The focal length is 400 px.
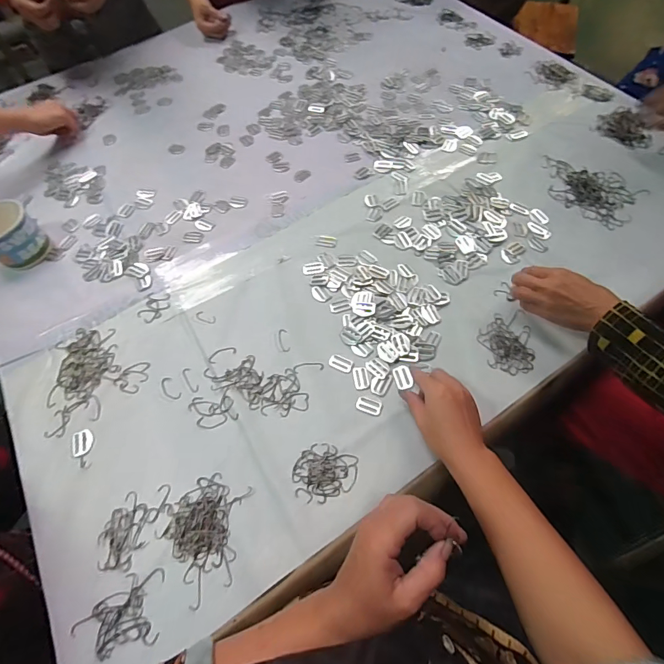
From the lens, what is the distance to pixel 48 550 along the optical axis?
510 mm

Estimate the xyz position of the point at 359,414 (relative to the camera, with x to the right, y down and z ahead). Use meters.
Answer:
(0.039, 0.107, 0.536)

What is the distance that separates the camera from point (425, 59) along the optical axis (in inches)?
35.93

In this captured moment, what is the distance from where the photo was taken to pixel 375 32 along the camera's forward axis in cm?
99.2

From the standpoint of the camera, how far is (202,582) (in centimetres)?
47.2

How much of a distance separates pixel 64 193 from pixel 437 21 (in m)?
0.958

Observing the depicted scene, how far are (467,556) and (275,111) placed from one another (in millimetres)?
907

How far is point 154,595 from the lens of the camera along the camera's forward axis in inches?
18.64

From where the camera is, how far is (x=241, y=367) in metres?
0.589

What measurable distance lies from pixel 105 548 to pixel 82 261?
46.5 centimetres

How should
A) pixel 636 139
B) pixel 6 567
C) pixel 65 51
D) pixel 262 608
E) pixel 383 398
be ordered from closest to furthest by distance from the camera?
pixel 262 608 → pixel 383 398 → pixel 6 567 → pixel 636 139 → pixel 65 51

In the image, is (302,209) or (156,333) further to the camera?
(302,209)

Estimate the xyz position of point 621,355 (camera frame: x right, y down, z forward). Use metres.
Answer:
(0.337, 0.028, 0.447)

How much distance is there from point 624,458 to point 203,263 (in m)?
0.734

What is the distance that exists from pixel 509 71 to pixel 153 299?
0.874 m

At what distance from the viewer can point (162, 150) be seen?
85.4 centimetres

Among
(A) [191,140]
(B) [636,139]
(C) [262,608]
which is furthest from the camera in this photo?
(A) [191,140]

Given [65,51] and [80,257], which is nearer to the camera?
[80,257]

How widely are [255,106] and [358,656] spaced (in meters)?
0.957

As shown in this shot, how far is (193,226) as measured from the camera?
0.739 meters

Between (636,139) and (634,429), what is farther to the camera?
(636,139)

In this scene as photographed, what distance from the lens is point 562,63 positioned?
84.1 cm

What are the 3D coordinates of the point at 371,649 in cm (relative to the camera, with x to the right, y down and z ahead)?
(3.0, 22.5, 29.5)
